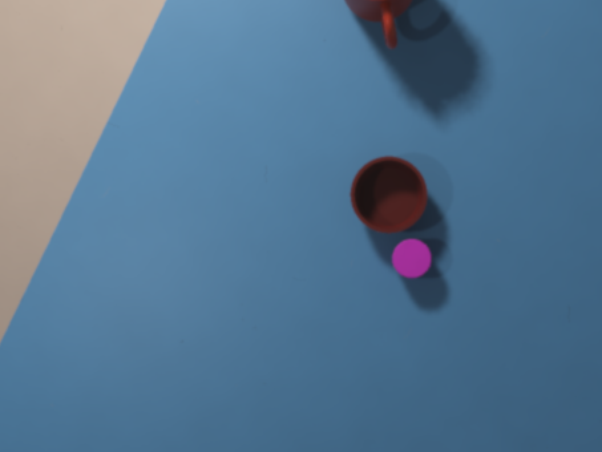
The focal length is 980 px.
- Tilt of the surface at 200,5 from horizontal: 0 deg
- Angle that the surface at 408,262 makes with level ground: 0 deg
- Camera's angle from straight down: 6 deg
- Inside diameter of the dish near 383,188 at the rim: 0.065 metres
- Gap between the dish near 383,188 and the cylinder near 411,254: 0.010 metres
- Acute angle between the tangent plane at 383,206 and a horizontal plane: 0 deg
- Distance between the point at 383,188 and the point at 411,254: 0.073 metres
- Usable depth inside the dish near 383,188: 0.026 metres
